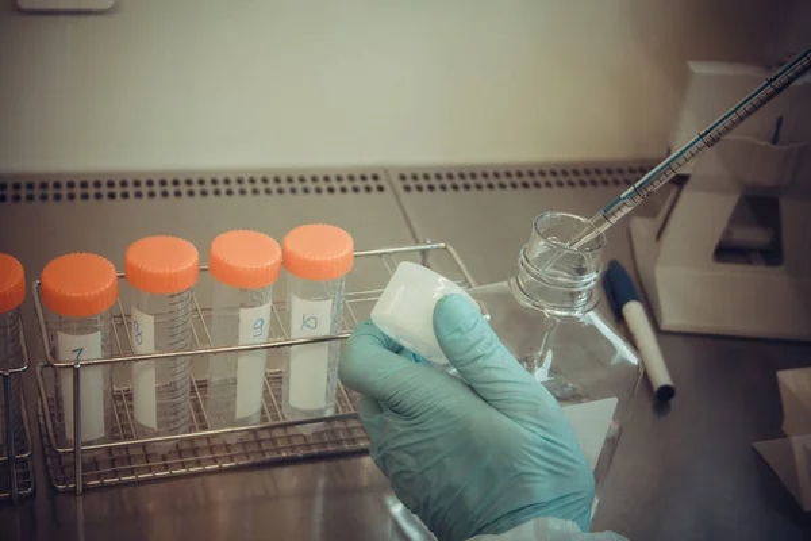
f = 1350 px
Is the white plastic cap's width under 3 in?
1. No
2. Yes

2

Exceeds 0.7 in in width: the test tube at pixel (162, 332)?
1. No
2. Yes

2

Need depth of the white label on tube at pixel (143, 368) from the camera.
1. 11.3 in
2. 24.7 in

2

